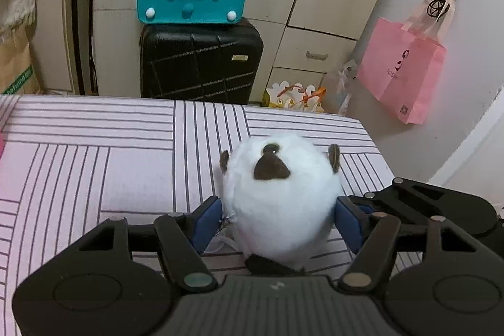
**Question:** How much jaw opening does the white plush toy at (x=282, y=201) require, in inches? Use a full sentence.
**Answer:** Measured across, the white plush toy at (x=282, y=201) comes to 2.5 inches.

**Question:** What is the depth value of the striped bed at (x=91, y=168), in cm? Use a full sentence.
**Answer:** The camera is separated from the striped bed at (x=91, y=168) by 17.6 centimeters.

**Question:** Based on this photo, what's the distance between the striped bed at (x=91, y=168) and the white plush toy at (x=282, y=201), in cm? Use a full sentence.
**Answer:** The segment joining the striped bed at (x=91, y=168) and the white plush toy at (x=282, y=201) has a length of 15.3 centimeters.

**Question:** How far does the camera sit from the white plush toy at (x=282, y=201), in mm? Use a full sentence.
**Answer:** The depth of the white plush toy at (x=282, y=201) is 137 millimeters.

